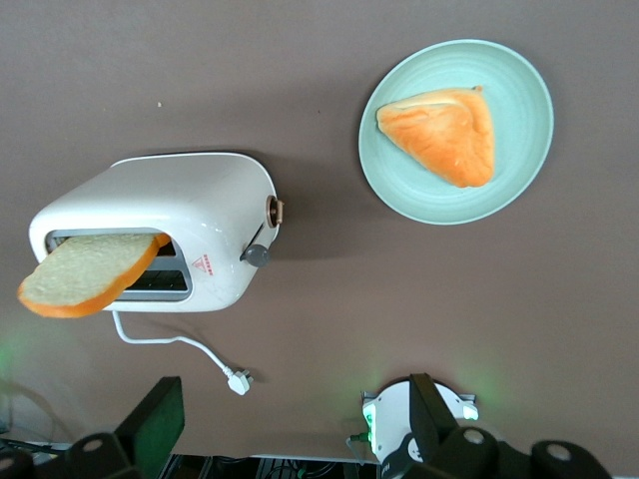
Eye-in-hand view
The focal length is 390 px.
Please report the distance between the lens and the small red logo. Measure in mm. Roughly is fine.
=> 368
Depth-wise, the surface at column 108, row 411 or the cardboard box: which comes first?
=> no cardboard box visible
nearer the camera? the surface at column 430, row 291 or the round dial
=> round dial
